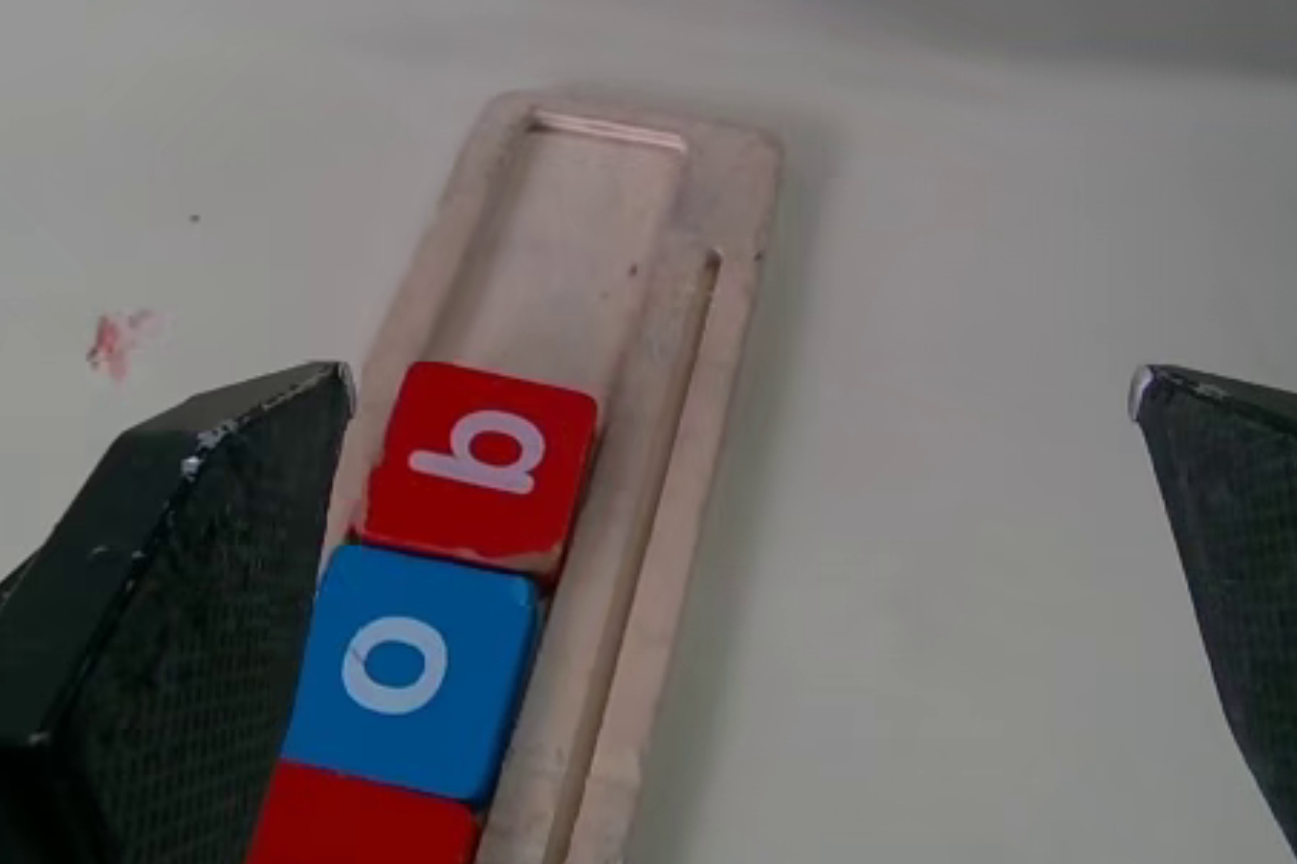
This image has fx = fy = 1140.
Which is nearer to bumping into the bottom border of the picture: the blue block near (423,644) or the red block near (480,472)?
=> the blue block
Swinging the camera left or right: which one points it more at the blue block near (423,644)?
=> left
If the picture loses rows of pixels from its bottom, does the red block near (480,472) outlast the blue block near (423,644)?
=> yes
